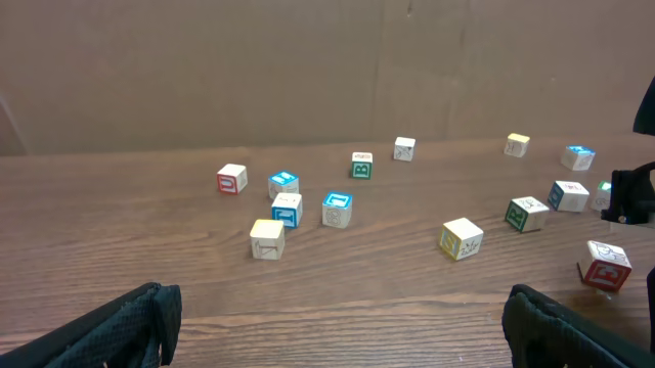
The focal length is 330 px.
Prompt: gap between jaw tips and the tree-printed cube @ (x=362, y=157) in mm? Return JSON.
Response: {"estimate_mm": 418}

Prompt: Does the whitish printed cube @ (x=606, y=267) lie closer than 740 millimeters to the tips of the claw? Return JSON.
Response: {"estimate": true}

